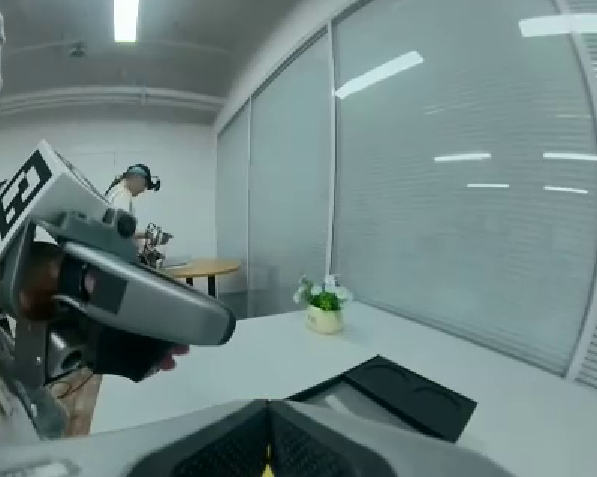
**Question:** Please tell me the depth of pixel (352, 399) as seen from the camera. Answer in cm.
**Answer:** 28.5 cm

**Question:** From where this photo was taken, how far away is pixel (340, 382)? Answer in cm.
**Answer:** 33.0 cm

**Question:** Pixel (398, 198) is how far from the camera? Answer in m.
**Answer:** 0.946 m

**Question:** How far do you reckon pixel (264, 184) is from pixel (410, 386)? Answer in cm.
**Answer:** 181.1 cm

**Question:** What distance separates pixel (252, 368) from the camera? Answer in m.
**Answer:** 0.450 m

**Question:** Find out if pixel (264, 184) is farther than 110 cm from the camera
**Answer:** yes

